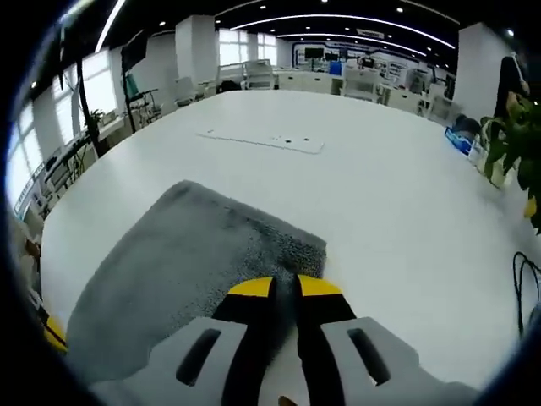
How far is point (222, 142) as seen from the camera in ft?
1.074

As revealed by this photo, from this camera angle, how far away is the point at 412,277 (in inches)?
4.58

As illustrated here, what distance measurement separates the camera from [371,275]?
0.127 meters

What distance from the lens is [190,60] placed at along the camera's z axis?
9.046ft

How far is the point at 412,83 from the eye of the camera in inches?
73.96

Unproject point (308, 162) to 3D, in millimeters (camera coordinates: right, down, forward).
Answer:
(41, -50, 258)

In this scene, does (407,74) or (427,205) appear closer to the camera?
(427,205)

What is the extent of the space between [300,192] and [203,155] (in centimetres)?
19.6

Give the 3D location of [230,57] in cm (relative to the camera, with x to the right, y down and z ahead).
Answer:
(-151.6, -422.3, 402.4)

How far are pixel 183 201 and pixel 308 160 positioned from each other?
18.2 centimetres

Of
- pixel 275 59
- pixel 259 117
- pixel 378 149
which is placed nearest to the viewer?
pixel 378 149

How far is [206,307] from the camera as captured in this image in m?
0.096

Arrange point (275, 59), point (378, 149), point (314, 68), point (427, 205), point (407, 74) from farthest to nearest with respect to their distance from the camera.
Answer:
point (275, 59) → point (314, 68) → point (407, 74) → point (378, 149) → point (427, 205)

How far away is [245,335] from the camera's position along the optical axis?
0.053 meters

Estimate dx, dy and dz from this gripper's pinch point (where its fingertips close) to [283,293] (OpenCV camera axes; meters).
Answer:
(-0.009, 0.008, -0.022)

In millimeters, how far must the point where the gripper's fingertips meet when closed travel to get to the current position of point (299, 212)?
70

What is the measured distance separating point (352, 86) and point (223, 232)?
2.584 m

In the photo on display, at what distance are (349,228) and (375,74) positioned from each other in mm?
2594

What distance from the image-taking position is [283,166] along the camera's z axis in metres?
0.253

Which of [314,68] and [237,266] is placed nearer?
[237,266]

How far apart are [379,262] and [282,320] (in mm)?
98

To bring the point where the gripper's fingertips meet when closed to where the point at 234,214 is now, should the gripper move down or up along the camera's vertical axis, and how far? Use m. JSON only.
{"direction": "up", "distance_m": 0.040}

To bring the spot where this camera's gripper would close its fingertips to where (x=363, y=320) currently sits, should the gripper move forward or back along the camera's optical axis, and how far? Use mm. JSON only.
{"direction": "back", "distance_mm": 72}

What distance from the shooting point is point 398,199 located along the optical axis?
7.58 inches

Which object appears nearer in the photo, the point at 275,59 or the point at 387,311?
the point at 387,311

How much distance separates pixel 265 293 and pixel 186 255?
78 mm

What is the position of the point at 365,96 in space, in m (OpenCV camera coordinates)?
(1.114, -1.329, 1.891)
